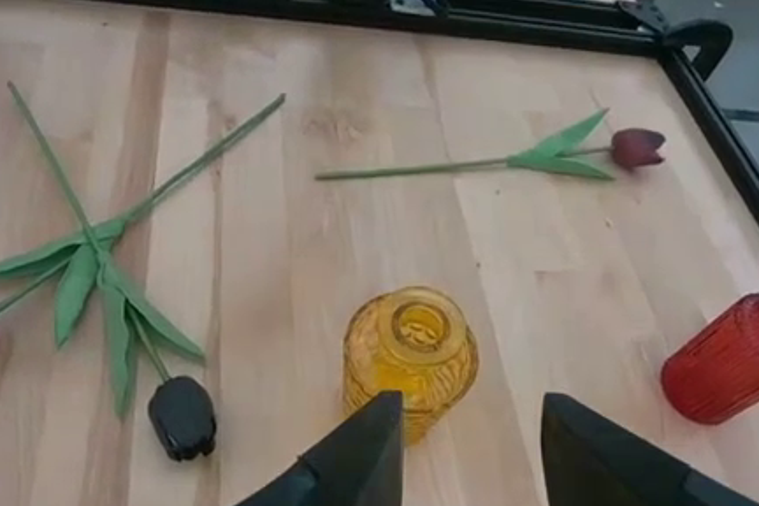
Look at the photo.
Q1. Which direction word would guide someone correctly about where the red vase at (x=754, y=352) is relative to the yellow vase at (x=410, y=352), left or right?
A1. right

Q2. If the yellow vase at (x=410, y=352) and the red vase at (x=754, y=352) were packed in a box in reverse order from how the photo shows them, which side would the yellow vase at (x=410, y=352) be on, right or left?
A2. right

